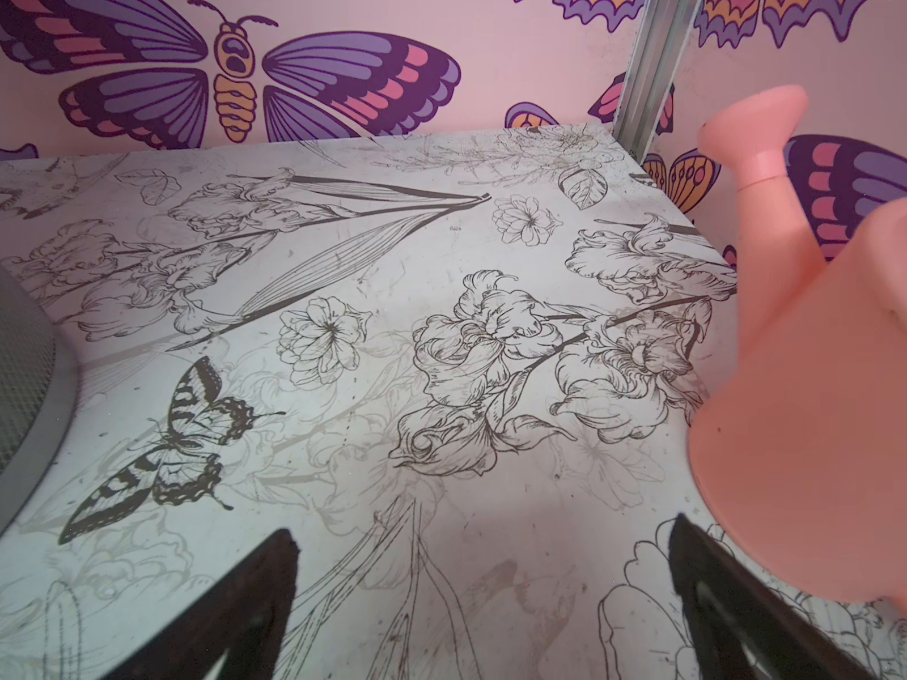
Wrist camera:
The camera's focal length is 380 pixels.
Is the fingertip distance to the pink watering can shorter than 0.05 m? no
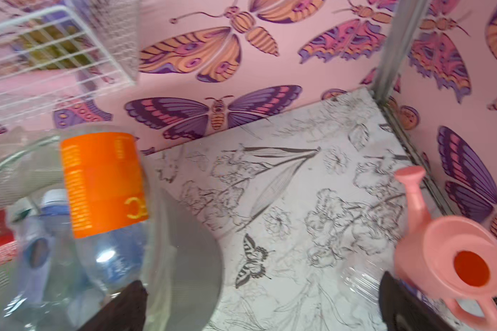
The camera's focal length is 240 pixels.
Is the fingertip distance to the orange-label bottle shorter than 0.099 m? no
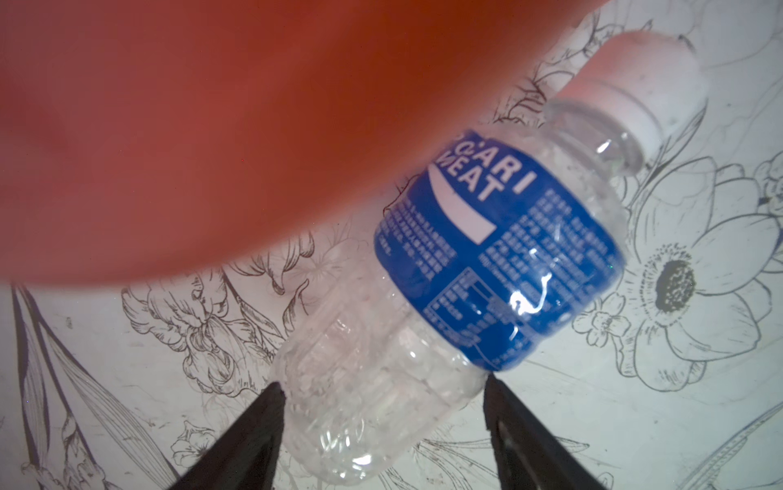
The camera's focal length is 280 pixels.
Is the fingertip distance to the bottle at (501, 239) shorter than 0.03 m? no
